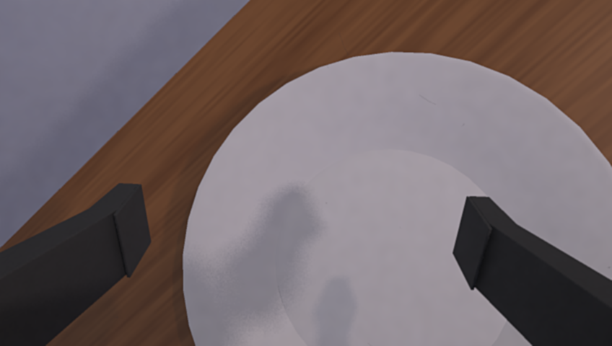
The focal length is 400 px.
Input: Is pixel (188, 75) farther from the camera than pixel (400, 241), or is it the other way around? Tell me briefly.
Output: It would be pixel (188, 75).
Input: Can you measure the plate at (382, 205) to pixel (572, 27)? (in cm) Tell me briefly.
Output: Somewhere around 13.3 cm.
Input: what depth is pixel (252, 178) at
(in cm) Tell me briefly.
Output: The depth is 22.4 cm.
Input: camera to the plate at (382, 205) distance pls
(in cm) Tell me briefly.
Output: Somewhere near 21.5 cm.
